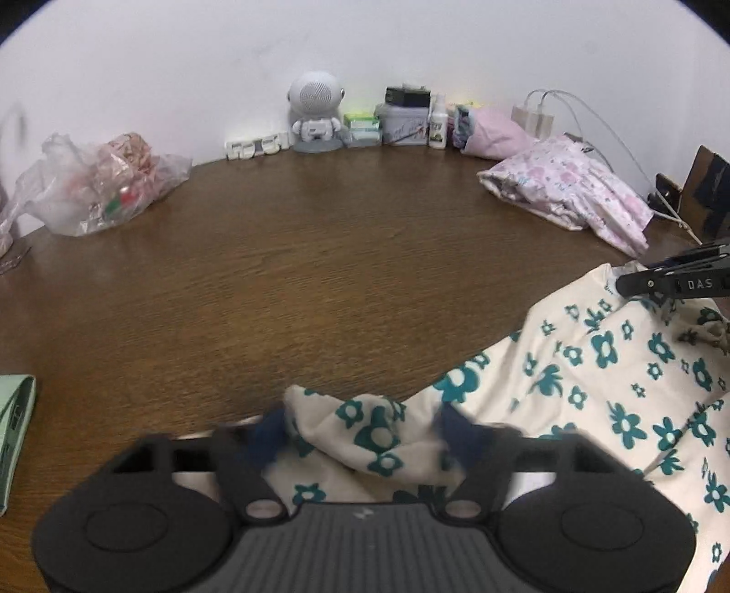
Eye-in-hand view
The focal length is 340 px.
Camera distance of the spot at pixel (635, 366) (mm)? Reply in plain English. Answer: Its depth is about 174 mm.
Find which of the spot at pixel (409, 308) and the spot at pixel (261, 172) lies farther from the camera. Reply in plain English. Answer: The spot at pixel (261, 172) is more distant.
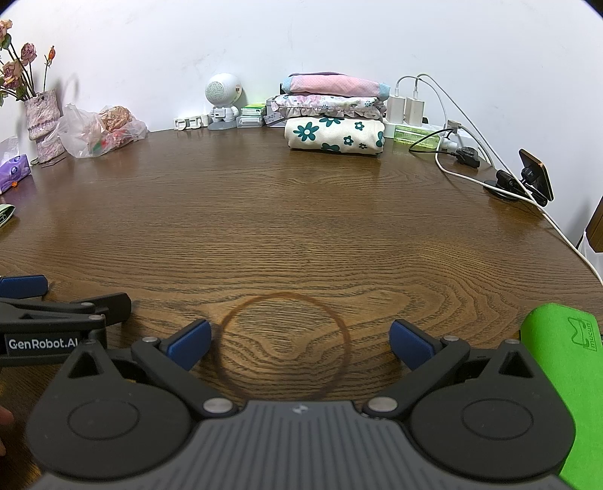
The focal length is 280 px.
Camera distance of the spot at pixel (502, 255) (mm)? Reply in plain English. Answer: Its depth is about 214 mm.
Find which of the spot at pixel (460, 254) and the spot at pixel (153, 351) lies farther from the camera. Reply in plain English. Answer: The spot at pixel (460, 254) is more distant.
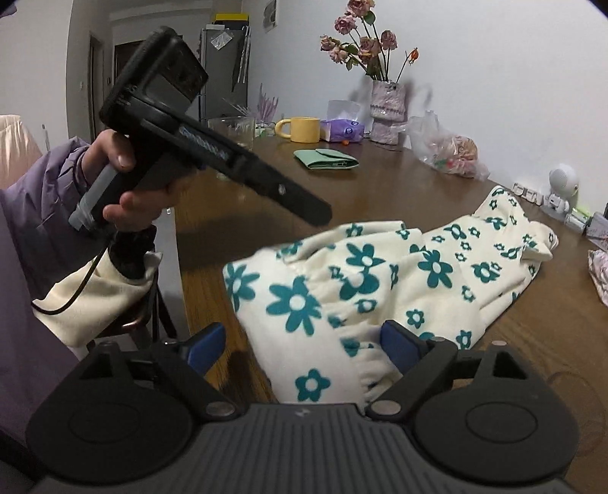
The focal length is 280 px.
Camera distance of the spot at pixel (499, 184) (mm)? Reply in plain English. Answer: Its depth is about 631 mm.
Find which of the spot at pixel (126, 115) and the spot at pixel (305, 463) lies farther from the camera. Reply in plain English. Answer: The spot at pixel (126, 115) is more distant.
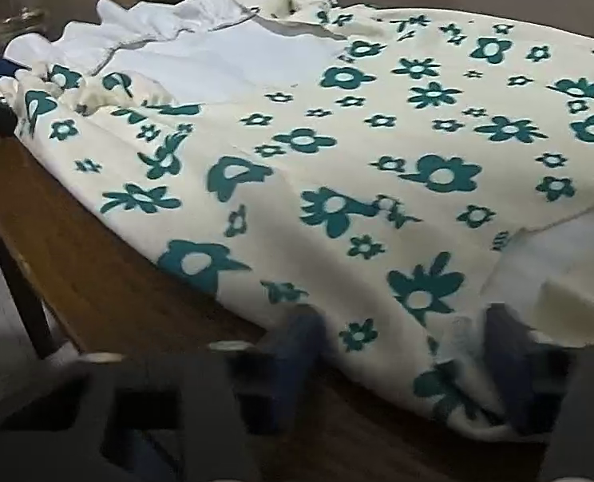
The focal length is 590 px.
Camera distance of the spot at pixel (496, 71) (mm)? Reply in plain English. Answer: Its depth is about 326 mm.
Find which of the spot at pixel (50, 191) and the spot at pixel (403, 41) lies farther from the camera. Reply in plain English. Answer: The spot at pixel (403, 41) is more distant.
